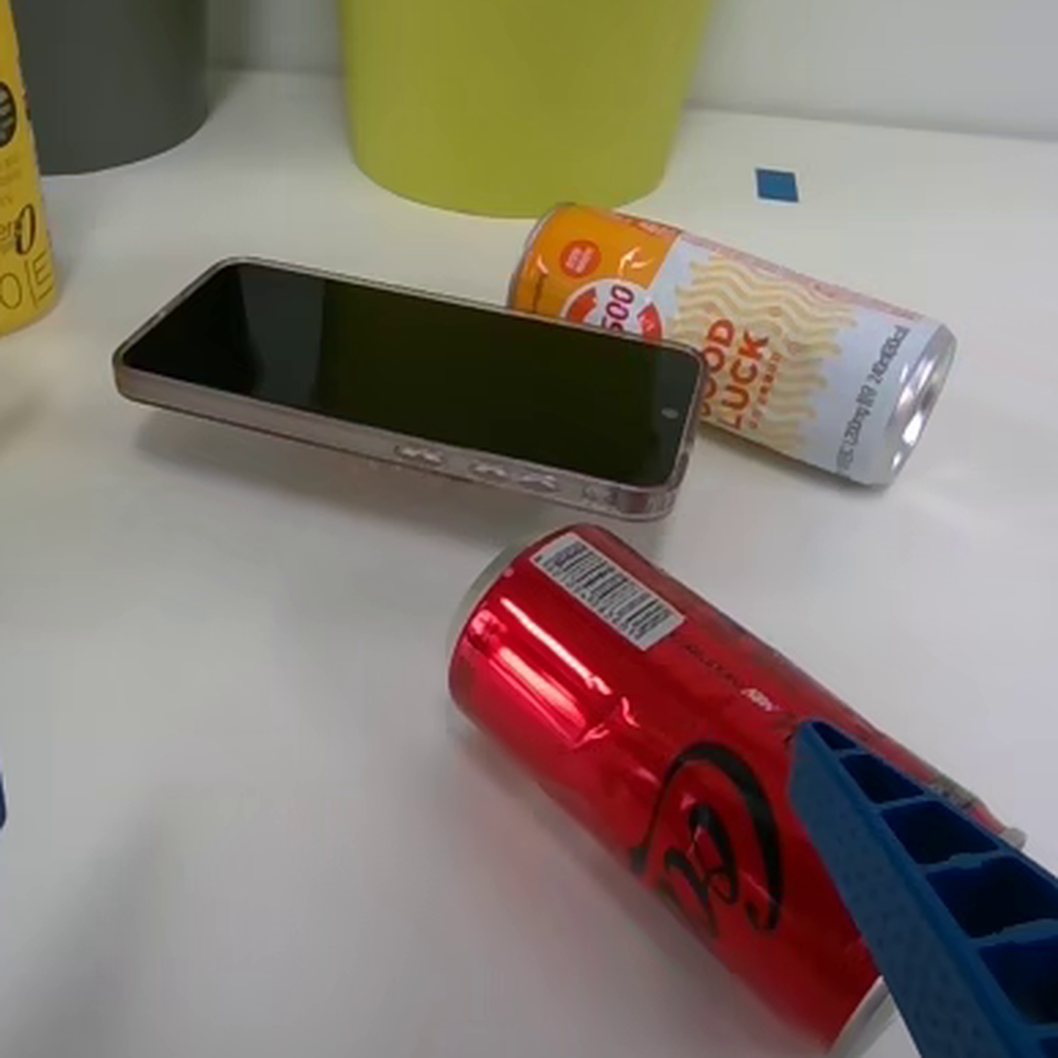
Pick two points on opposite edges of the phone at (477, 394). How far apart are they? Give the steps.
True size ≈ 16.0 cm
Endpoints: (147, 325), (690, 440)
Apparent size = √((690 - 147)² + (440 - 325)²) = 555 px
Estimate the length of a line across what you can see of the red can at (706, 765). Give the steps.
True size ≈ 5.0 cm
Endpoints: (630, 868), (785, 660)
Apparent size = √((785 - 630)² + (868 - 660)²) = 259 px
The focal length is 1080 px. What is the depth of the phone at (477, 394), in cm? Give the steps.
Depth = focal length · true size / apparent size = 1080 · 16.0 / 555 = 31.1 cm
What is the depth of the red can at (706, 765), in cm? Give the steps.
Depth = focal length · true size / apparent size = 1080 · 5.0 / 259 = 20.8 cm
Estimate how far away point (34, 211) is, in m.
0.38
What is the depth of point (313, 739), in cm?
25.0
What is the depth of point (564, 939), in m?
0.21
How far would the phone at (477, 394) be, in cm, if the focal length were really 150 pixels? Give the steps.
Depth = focal length · true size / apparent size = 150 · 16.0 / 555 = 4.3 cm
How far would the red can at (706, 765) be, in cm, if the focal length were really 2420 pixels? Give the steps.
Depth = focal length · true size / apparent size = 2420 · 5.0 / 259 = 46.7 cm
